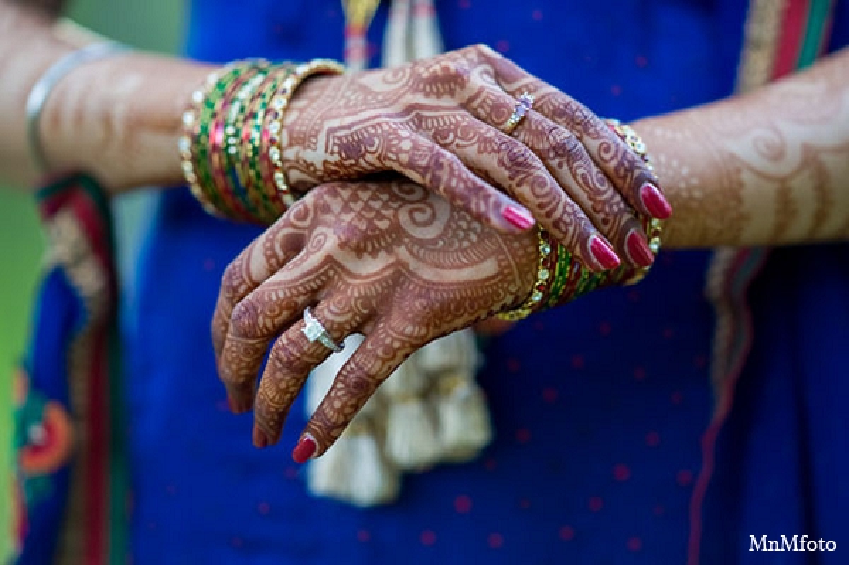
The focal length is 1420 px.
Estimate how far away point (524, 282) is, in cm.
58.9
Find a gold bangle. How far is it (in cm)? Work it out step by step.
Location: (541, 279)
Opposite edges: (521, 319), (549, 235)
Size in pixels = √((549 − 521)² + (319 − 235)²) = 89 px
True size ≈ 3.7 cm
Distance from the camera = focal length × true size / size in pixels = 1420 × 3.7 / 89 = 59.0 cm
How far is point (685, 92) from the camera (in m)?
0.729
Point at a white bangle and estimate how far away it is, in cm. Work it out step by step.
Location: (51, 82)
Opposite edges: (27, 136), (95, 43)
Size in pixels = √((95 − 27)² + (136 − 43)²) = 115 px
True size ≈ 6.2 cm
Distance from the camera = focal length × true size / size in pixels = 1420 × 6.2 / 115 = 76.6 cm
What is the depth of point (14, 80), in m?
0.757
